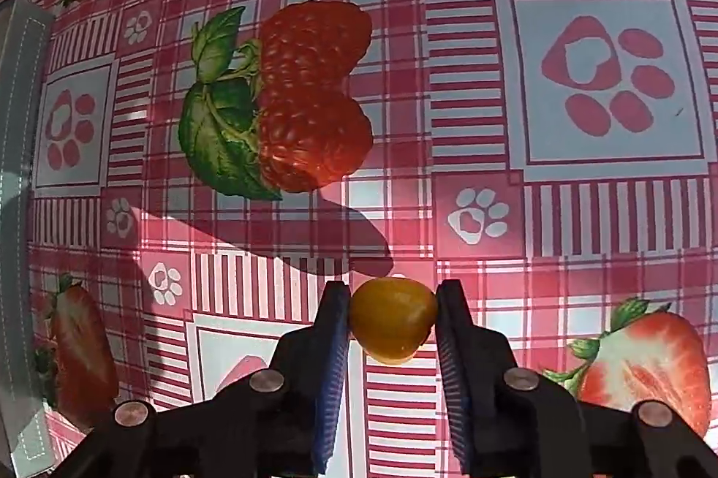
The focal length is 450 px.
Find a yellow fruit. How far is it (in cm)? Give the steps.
Location: (391, 311)
Endpoints: (362, 347), (419, 282)
Size in pixels = sqrt((419 - 362)^2 + (347 - 282)^2) = 86 px
Actual size ≈ 2.3 cm
Depth = focal length * actual size / size in pixels = 450 * 2.3 / 86 = 12.0 cm
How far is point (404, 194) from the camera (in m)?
0.15
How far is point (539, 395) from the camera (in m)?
0.07
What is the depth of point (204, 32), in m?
0.18
